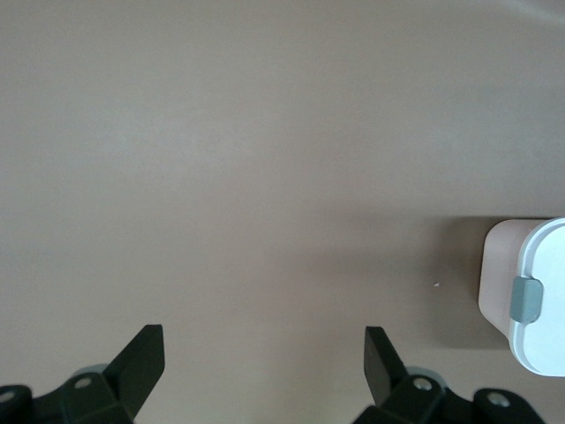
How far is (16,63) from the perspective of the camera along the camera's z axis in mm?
584

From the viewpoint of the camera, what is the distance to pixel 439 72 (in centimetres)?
59.4

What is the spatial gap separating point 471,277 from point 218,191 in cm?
49.9

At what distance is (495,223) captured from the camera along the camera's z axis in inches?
24.75

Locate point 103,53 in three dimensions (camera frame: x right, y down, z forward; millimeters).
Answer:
(-312, -279, 583)

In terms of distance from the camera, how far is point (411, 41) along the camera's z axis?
58.7 cm

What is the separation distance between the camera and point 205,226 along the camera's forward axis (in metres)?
0.62

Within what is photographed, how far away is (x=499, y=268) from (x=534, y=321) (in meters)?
0.10

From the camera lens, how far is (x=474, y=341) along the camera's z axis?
658 mm

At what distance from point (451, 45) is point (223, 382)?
745mm

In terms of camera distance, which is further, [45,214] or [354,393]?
[354,393]

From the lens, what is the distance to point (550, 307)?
1.595 feet

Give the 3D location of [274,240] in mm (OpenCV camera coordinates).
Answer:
(-21, 46, 628)

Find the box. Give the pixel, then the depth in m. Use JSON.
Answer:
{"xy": [538, 291], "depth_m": 0.479}

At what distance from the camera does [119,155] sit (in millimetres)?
605

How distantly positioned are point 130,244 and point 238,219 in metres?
0.21

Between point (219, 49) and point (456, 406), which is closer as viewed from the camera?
point (456, 406)
